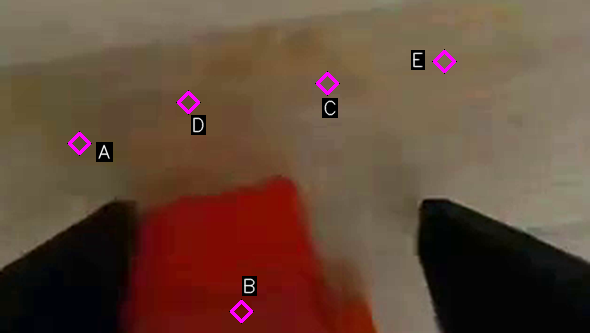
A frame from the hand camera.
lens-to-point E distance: 4.3 inches.
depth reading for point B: 3.5 inches.
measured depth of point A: 4.2 inches.
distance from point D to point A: 0.8 inches.
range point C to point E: 0.8 inches.
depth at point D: 4.1 inches.
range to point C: 4.2 inches.
